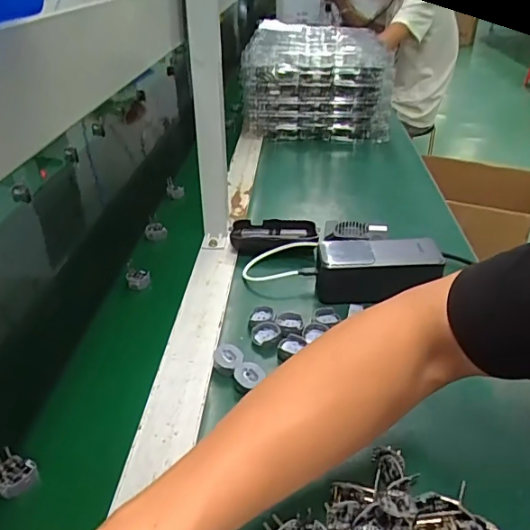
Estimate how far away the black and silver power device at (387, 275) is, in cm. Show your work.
Edge pixels: (317, 272), (444, 269)
True size: about 13.9 cm
Size in pixels = sqrt((444 - 317)^2 + (272 - 269)^2) = 127 px
Focal length: about 510 px
Distance from the camera = focal length * true size / size in pixels = 510 * 13.9 / 127 = 55.8 cm
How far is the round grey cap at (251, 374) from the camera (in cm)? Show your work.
Edge pixels: (258, 364), (237, 384)
True size: about 2.5 cm
Size in pixels = sqrt((258 - 237)^2 + (384 - 364)^2) = 29 px
Distance from the camera = focal length * true size / size in pixels = 510 * 2.5 / 29 = 44.0 cm
